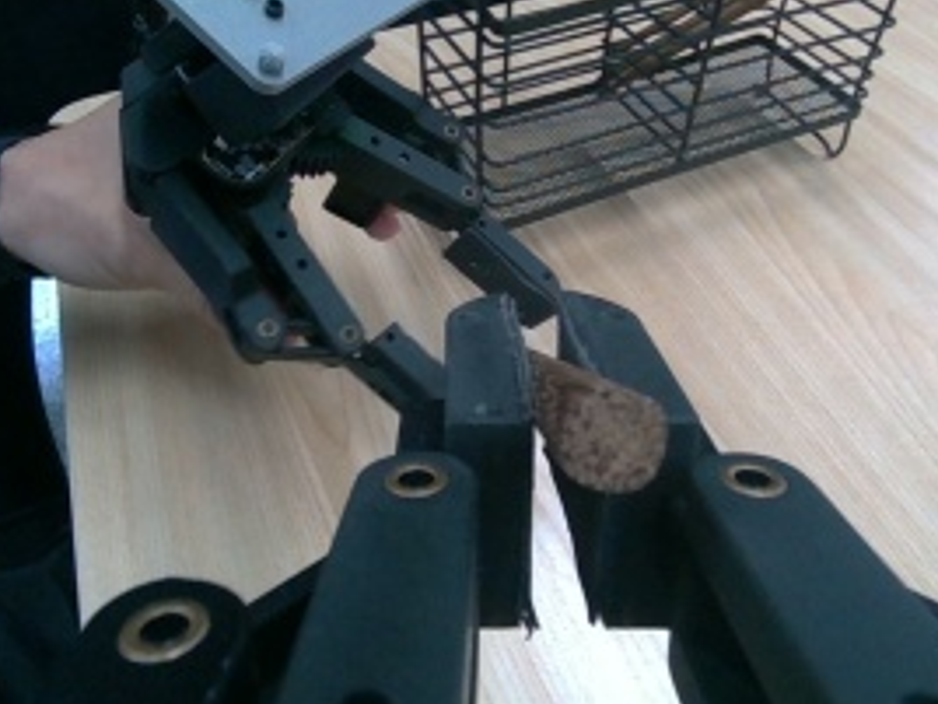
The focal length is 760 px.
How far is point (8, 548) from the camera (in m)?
0.44
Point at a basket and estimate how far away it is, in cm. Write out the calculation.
Position in the image: (652, 26)
Opposite edges: (421, 59), (876, 59)
Apparent size = 876 - 421 = 455 px
True size ≈ 22.6 cm
Depth = focal length × true size / apparent size = 760 × 22.6 / 455 = 37.7 cm
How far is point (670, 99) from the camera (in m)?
0.43
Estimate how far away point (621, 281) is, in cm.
34.4
